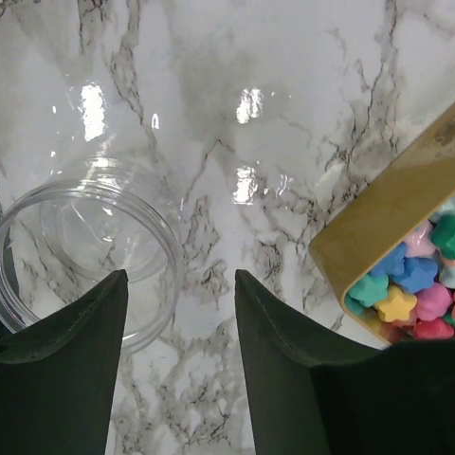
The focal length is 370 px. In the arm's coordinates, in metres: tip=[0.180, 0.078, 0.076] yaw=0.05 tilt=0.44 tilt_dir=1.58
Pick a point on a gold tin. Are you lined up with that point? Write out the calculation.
Gold tin: pixel (454, 149)
Going straight down, the gripper lands at: (181, 215)
Offset right in the image: about 0.123 m
Offset up in the image: about 0.043 m
Image right, in the arm's axes = (cos(yaw), sin(yaw)) = (cos(0.05), sin(0.05)) = (0.999, 0.050)
Image up, in the arm's axes = (-sin(yaw), cos(yaw)) = (-0.050, 0.999)
Move = offset right * image right + offset up * image up = 0.123 * (0.999, 0.050) + 0.043 * (-0.050, 0.999) = (0.121, 0.049) m
Target = tip + move = (0.180, 0.078) + (0.121, 0.049) = (0.301, 0.127) m
Distance to move = sqrt(0.121^2 + 0.049^2) = 0.131 m
Lined up (within 0.02 m)? 0.131 >= 0.02, so no
